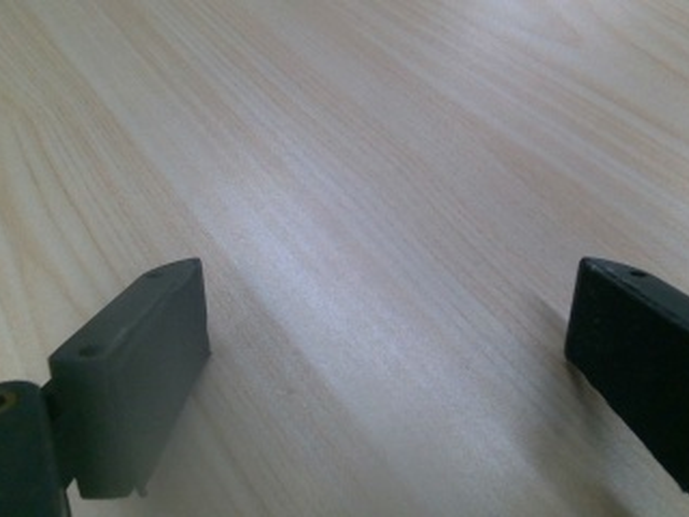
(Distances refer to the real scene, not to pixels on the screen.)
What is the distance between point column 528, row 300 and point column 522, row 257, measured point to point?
0.5 in.
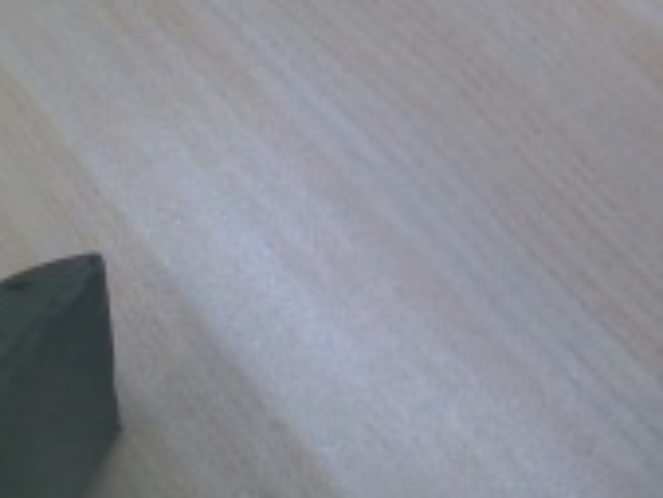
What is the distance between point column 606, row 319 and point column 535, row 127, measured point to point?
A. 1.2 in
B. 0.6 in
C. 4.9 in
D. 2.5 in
A
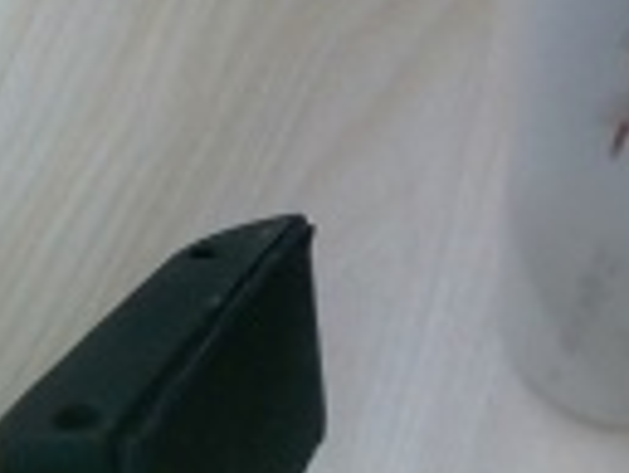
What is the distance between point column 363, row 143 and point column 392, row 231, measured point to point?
0.9 in.
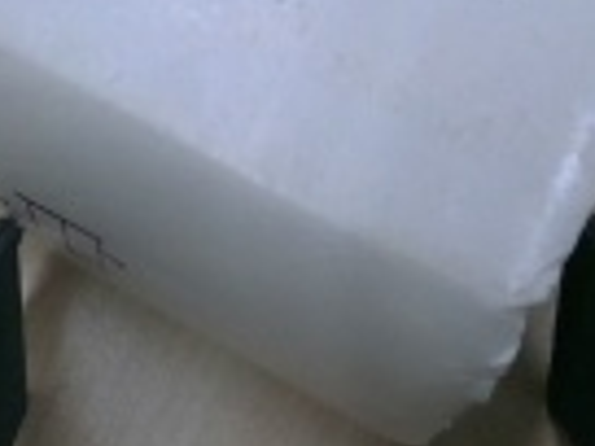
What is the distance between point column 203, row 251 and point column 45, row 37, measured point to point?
0.9 in.
